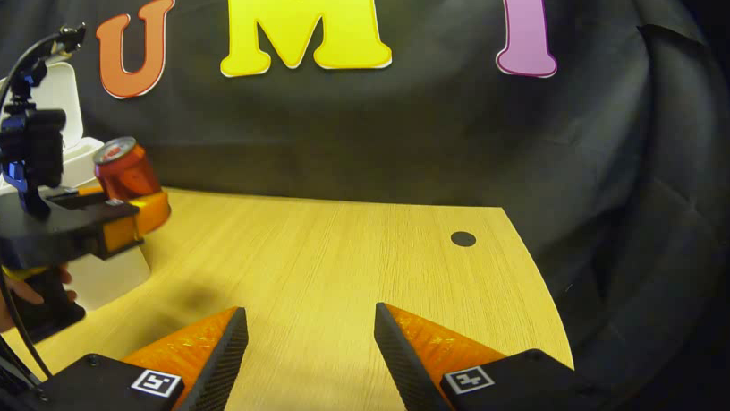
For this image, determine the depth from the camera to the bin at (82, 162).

about 24.9 cm

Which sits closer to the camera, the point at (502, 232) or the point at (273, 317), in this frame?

the point at (273, 317)

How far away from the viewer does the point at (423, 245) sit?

about 56.6 cm

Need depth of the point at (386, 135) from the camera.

about 56.6 cm

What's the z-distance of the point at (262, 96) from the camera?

about 51.6 cm

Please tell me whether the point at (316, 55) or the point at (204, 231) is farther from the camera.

the point at (204, 231)

